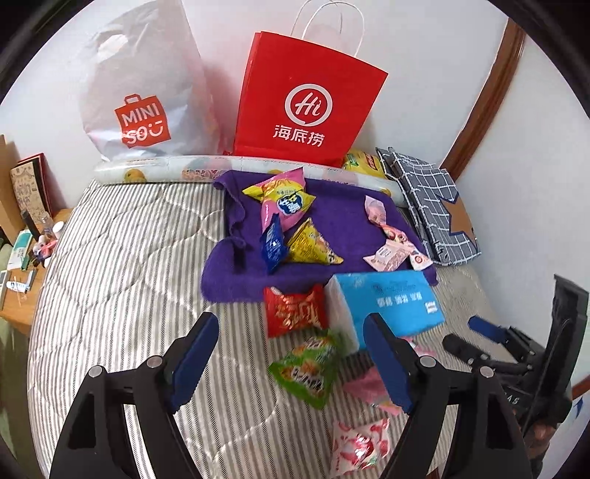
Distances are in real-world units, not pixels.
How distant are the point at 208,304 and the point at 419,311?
0.250 metres

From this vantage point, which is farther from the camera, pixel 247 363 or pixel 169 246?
pixel 169 246

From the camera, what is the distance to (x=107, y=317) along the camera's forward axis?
18.8cm

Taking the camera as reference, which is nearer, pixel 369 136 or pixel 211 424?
pixel 211 424

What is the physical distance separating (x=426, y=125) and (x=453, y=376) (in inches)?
27.60

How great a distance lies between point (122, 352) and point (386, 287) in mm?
303

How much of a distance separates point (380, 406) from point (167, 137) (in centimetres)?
48.5

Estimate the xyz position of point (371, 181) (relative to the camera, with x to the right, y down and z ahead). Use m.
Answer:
(0.169, -0.159, 0.439)

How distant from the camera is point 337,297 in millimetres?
236

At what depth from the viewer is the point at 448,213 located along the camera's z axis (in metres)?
0.493

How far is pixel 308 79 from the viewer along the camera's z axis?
29.0 centimetres

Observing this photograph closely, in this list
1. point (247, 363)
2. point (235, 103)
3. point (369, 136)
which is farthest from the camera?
point (369, 136)

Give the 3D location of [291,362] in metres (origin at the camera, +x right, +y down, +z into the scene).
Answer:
(0.000, 0.107, 0.210)

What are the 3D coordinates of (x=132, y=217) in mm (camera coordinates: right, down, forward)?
(-239, -59, 277)

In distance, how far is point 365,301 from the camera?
0.226 metres

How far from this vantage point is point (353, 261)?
1.106 ft

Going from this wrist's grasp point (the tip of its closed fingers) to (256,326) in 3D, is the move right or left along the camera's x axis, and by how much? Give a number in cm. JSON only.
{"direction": "left", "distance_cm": 3.8}

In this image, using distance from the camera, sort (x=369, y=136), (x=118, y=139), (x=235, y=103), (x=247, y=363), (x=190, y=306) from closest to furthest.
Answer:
(x=247, y=363)
(x=190, y=306)
(x=118, y=139)
(x=235, y=103)
(x=369, y=136)

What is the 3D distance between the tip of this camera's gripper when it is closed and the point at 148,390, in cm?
9.0

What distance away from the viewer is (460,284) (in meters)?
0.403

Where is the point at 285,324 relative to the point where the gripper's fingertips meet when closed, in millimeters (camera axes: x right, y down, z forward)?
(-6, 38, 106)

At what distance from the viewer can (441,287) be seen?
0.371 meters

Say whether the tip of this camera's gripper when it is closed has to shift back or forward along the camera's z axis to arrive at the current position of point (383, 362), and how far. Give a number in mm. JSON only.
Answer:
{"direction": "back", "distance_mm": 47}

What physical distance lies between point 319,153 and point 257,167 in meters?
0.137

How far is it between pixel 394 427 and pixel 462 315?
27.7cm

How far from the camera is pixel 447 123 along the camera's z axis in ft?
1.607

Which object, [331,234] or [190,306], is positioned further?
[331,234]
